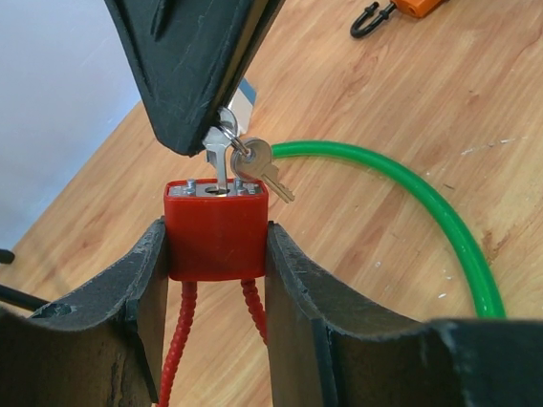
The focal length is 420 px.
To fit around the small red lock @ x=215, y=223, the fingers should spread 0.032 m.
The distance from the camera to the small silver ringed key @ x=251, y=167 is 0.136 m.
